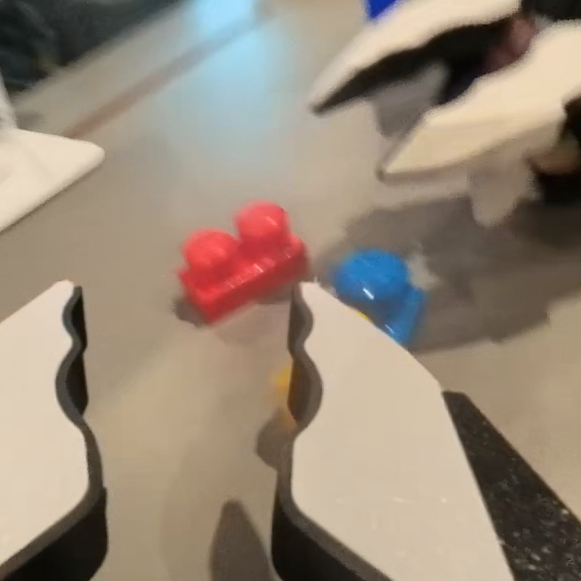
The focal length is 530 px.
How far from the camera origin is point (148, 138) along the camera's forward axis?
0.458m

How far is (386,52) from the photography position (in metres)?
0.222

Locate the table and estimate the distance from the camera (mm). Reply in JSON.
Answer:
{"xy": [580, 411], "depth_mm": 220}

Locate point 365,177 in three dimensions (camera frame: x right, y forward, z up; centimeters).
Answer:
(4.2, 36.4, 7.1)

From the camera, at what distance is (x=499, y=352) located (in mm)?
245

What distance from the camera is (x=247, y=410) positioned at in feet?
0.752

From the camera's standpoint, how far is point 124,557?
182 mm

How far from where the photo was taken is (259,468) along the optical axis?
0.208 meters

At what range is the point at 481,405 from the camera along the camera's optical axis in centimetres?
22.4

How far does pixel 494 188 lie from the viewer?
8.84 inches
